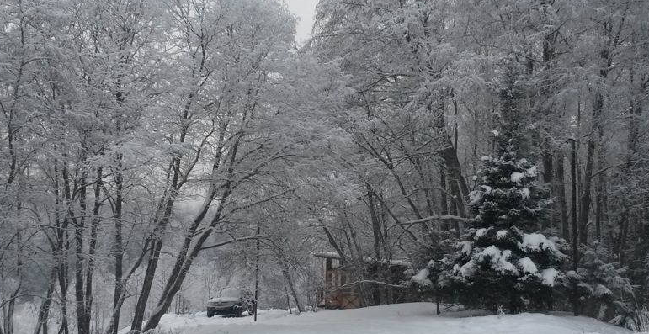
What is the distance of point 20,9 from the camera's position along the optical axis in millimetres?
12048

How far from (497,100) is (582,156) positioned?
4.26 m

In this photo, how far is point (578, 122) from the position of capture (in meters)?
14.9

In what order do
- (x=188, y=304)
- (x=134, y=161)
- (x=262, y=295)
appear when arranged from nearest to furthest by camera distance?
(x=134, y=161) → (x=262, y=295) → (x=188, y=304)

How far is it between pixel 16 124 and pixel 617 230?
14.9 metres

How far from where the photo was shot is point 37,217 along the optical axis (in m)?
12.2

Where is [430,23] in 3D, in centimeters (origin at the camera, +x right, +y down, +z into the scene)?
(266, -359, 1506)

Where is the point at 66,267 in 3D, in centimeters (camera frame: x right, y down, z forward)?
(-531, 207, 1279)

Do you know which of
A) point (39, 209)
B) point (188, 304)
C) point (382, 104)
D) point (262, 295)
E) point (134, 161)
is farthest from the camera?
point (188, 304)

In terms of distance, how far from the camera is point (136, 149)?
10.3 meters

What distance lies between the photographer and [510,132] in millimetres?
12974

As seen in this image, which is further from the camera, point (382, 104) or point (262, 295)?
point (262, 295)

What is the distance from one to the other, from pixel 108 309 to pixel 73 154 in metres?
10.4

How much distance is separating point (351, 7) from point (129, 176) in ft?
26.1

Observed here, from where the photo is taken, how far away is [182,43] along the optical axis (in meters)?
12.8

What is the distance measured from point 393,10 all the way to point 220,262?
7938 mm

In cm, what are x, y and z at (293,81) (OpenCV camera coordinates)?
(-63, -175, 1232)

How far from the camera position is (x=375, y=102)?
1616 cm

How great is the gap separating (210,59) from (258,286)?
16.1 metres

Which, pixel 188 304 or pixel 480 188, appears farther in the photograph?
pixel 188 304

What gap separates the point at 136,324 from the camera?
487 inches

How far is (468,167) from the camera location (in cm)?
2030

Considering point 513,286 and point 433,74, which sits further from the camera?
point 433,74
